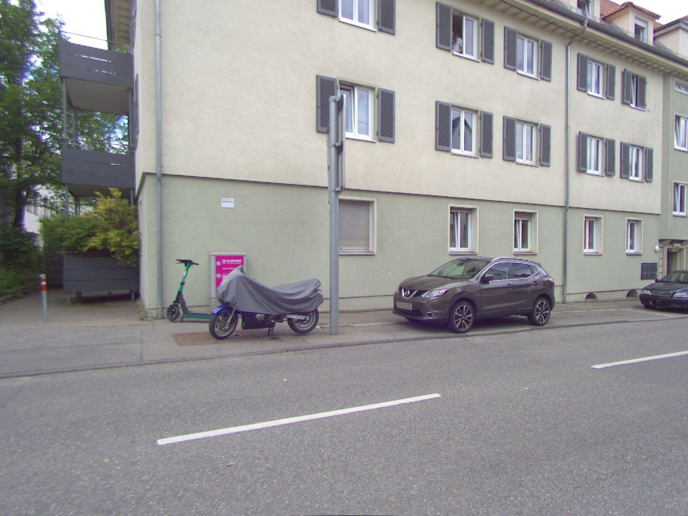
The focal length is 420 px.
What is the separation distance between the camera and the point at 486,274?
937 centimetres

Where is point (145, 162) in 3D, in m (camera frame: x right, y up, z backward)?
(-4.15, 1.93, -9.00)

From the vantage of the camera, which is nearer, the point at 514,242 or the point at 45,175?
the point at 514,242

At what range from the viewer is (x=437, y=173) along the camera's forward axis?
1271 centimetres

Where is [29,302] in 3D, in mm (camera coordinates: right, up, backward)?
(-9240, -1258, -12662)

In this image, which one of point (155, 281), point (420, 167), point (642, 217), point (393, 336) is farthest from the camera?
point (642, 217)

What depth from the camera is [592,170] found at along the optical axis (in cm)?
1653

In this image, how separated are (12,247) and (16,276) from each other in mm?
1179

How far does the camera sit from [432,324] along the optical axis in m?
9.77

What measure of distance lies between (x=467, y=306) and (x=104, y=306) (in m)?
9.51

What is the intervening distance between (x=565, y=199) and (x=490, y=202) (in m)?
3.69

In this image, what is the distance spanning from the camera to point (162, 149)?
30.0 feet

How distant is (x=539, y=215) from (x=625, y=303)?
14.7ft

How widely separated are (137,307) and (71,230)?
135 inches

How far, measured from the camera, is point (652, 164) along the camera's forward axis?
1833 cm

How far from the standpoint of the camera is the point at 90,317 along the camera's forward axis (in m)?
9.44

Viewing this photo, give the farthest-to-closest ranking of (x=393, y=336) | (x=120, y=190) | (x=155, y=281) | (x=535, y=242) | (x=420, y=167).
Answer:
(x=535, y=242) > (x=120, y=190) > (x=420, y=167) > (x=155, y=281) > (x=393, y=336)

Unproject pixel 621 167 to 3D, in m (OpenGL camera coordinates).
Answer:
(11.37, 3.53, -17.10)

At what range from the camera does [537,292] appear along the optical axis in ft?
34.8

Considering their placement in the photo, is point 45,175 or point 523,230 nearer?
point 523,230

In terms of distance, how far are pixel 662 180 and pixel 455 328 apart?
15.8 m

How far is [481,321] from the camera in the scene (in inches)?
401
